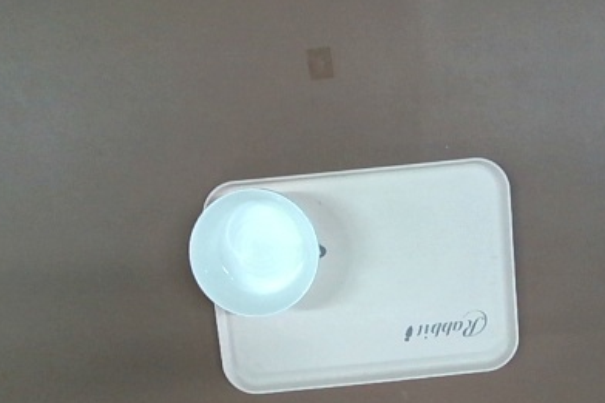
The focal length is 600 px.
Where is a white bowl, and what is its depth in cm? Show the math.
Pixel: (255, 243)
Endpoints: (190, 252), (318, 252)
Size in pixels = 318 - 190 = 128 px
Actual size ~ 11.9 cm
Distance = focal length * actual size / size in pixels = 600 * 11.9 / 128 = 55.8 cm
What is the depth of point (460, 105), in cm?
59.3
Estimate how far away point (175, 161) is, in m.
0.59
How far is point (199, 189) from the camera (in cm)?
59.9
